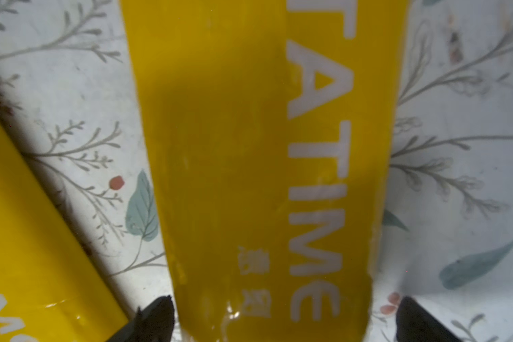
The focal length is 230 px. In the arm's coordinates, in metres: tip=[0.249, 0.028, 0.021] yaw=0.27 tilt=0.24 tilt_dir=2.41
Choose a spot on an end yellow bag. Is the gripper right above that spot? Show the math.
End yellow bag: at (47, 313)
Spot straight below the gripper: (282, 309)
Offset right in the image ≈ -0.107 m
Offset up in the image ≈ -0.009 m
Image right, in the arm's axes = (cos(yaw), sin(yaw)) = (cos(0.27), sin(0.27)) = (0.964, 0.267)
Image up, in the arm's axes = (-sin(yaw), cos(yaw)) = (-0.267, 0.964)
Move = offset right × image right + offset up × image up = -0.107 × (0.964, 0.267) + (-0.009) × (-0.267, 0.964) = (-0.101, -0.037) m
Target = tip + move = (0.249, 0.028) + (-0.101, -0.037) = (0.148, -0.009) m
Distance to move = √((-0.101)² + (-0.037)²) = 0.108 m
Lined up (within 0.02 m)? 0.108 ≥ 0.02, so no
